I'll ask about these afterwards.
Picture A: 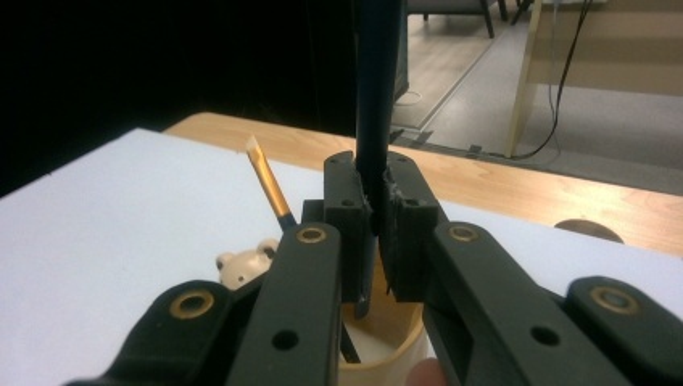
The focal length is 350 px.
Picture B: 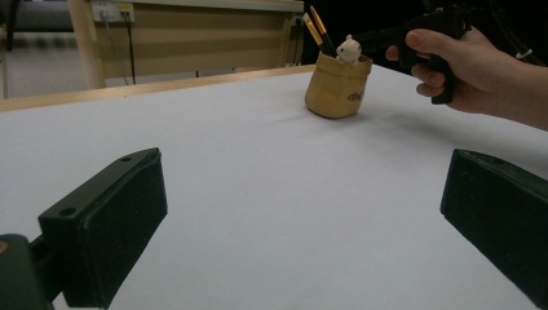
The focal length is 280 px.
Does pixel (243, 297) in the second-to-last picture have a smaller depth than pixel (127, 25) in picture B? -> yes
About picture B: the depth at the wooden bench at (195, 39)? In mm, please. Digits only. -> 1594
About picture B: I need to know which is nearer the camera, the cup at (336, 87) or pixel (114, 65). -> cup at (336, 87)
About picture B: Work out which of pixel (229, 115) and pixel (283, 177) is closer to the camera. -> pixel (283, 177)
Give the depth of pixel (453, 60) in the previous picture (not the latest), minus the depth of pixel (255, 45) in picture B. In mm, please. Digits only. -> 714
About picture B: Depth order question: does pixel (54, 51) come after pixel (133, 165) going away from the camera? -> yes
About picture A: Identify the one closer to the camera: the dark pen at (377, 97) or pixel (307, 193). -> dark pen at (377, 97)
